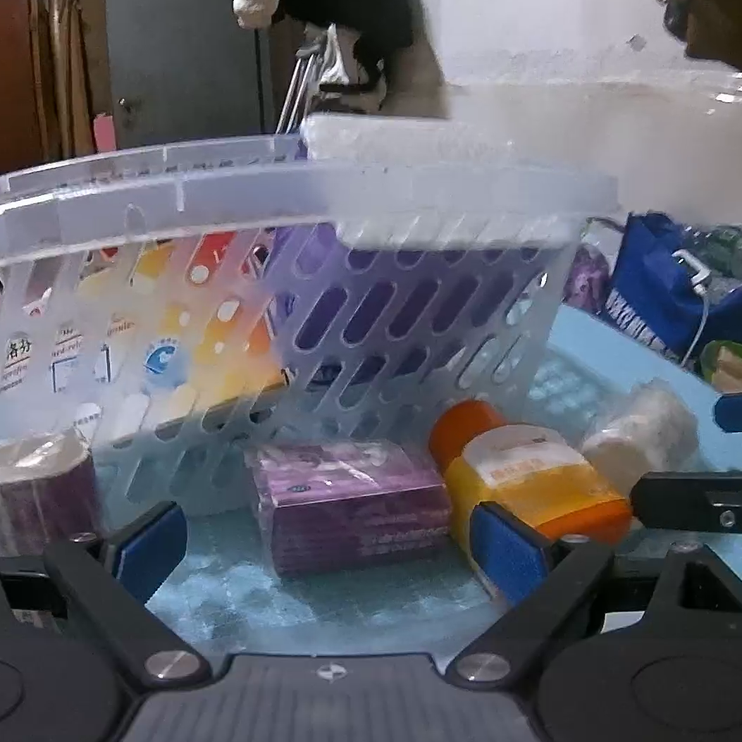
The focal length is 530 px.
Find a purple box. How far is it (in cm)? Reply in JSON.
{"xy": [351, 502], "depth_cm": 16.4}
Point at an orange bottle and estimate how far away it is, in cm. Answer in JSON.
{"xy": [524, 474], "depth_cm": 15.9}
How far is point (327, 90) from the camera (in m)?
1.334
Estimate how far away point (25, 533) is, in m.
0.113
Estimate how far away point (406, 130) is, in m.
0.186
